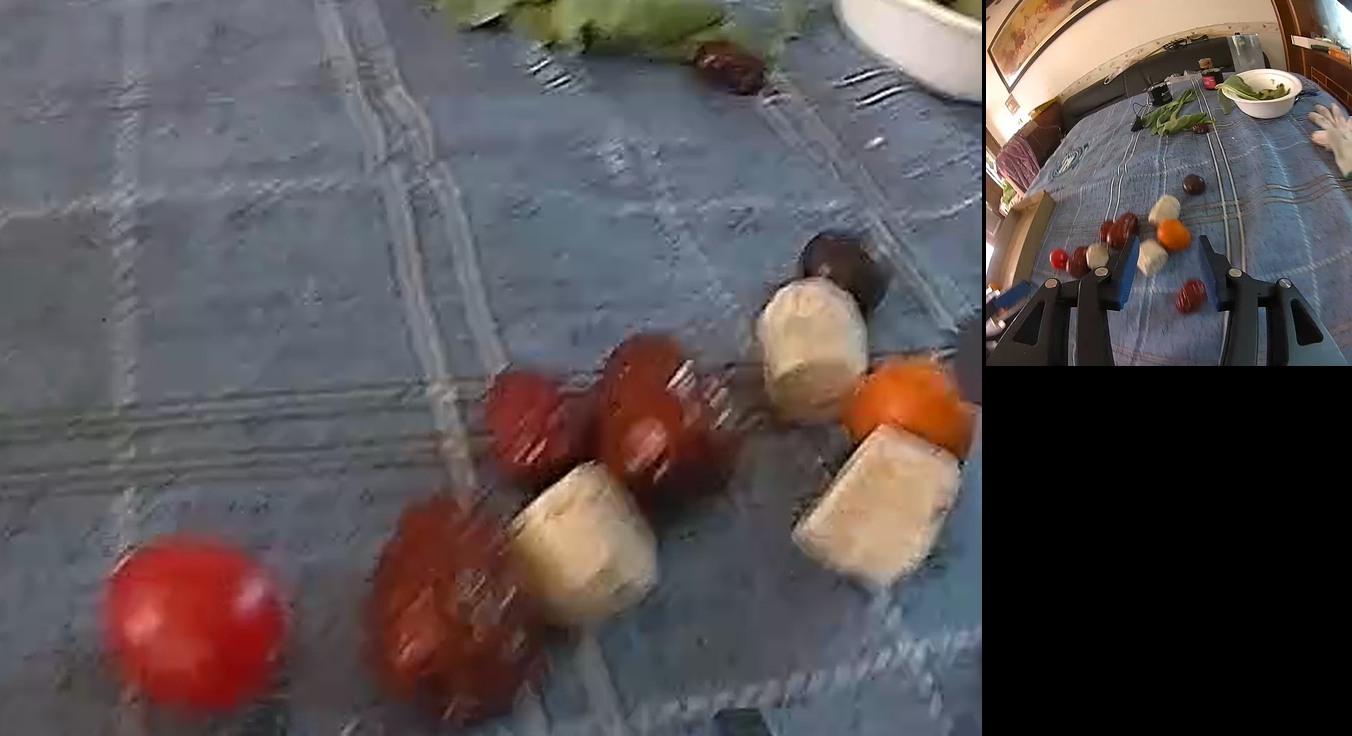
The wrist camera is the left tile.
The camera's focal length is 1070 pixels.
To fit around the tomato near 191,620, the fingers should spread 3 centimetres.
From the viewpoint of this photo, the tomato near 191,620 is 17 centimetres away.
